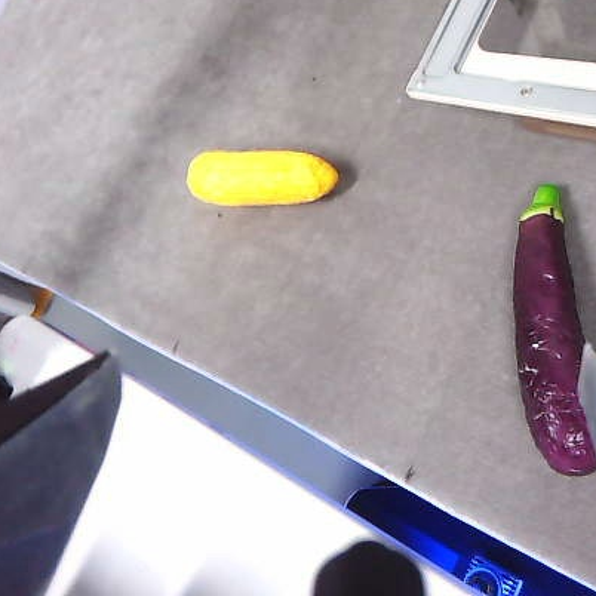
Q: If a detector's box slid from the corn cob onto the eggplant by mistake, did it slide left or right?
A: right
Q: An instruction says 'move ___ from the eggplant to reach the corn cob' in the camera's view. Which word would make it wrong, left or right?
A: right
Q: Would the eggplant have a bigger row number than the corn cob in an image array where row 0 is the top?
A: yes
